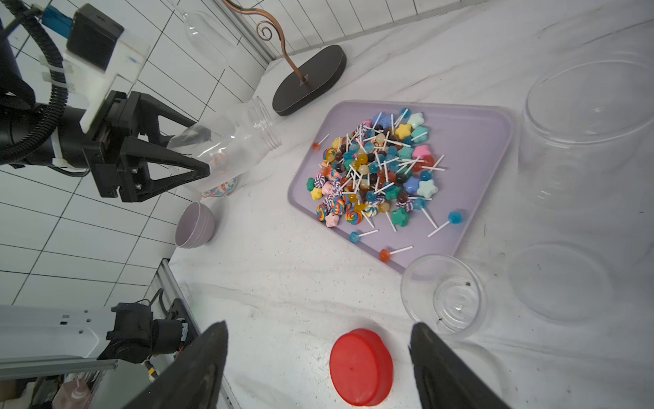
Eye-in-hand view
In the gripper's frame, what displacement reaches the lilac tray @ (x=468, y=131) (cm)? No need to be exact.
20 centimetres right, 3 centimetres up, 25 centimetres forward
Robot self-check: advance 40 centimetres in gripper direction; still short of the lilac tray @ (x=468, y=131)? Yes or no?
no
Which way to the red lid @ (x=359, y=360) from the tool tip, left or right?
right
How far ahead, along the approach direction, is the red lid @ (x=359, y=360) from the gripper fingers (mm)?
about 94 millimetres
